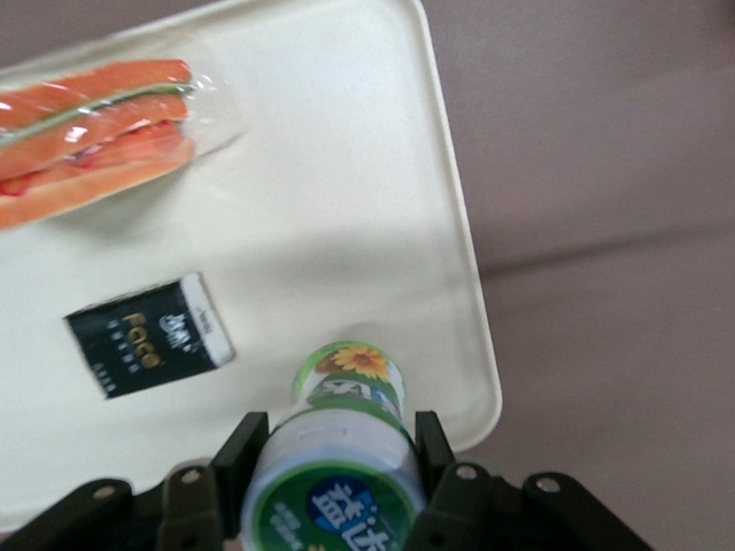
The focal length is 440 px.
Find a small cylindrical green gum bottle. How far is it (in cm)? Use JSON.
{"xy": [339, 441], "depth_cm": 12.1}
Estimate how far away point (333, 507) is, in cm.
12.0
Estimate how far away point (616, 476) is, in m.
0.281
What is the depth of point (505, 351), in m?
0.263
